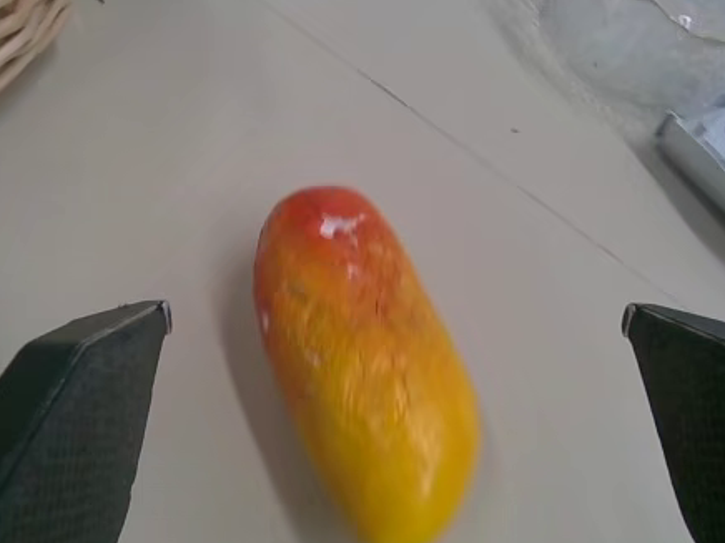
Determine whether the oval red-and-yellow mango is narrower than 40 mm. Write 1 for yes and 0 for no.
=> 0
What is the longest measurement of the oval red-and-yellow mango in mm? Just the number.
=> 111
